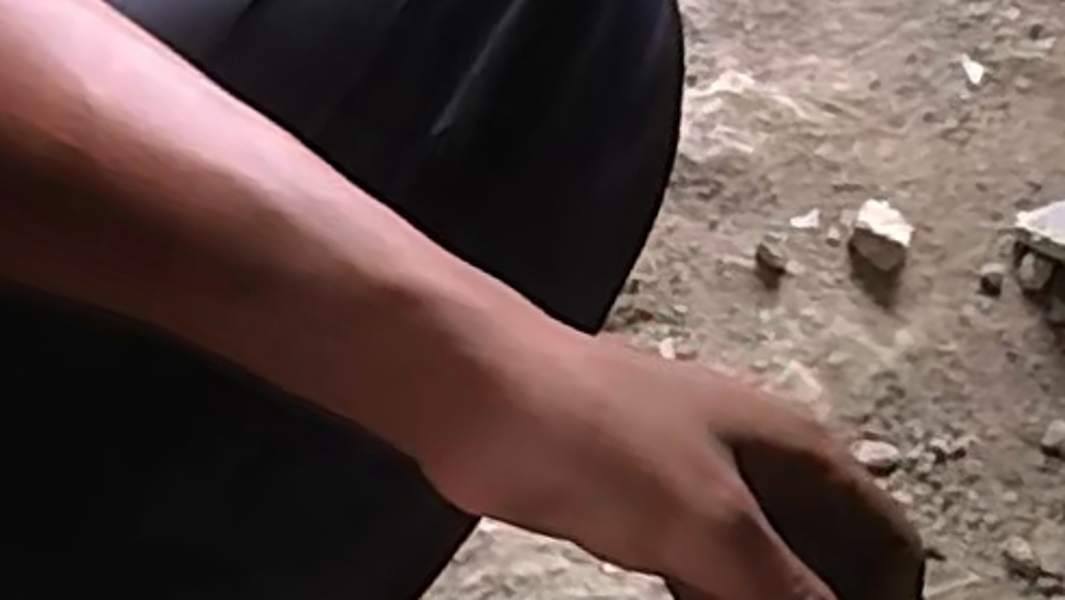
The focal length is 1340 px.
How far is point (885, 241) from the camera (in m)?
0.754
